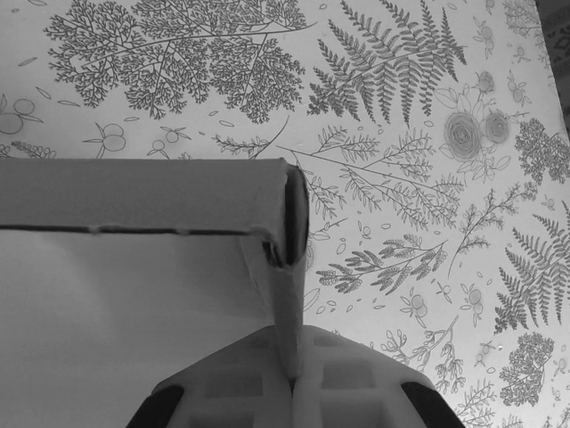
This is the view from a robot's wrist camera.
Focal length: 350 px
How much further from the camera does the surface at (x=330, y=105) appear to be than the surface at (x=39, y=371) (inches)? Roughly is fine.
3
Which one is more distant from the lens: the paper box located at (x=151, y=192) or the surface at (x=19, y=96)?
surface at (x=19, y=96)
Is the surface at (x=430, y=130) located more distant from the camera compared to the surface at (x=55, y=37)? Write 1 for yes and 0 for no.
1
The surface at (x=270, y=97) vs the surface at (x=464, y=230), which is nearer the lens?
surface at (x=270, y=97)
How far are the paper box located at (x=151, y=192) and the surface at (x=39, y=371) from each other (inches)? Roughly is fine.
6
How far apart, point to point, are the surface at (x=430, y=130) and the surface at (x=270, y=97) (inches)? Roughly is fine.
5
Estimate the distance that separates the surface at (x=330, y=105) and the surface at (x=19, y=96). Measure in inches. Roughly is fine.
7
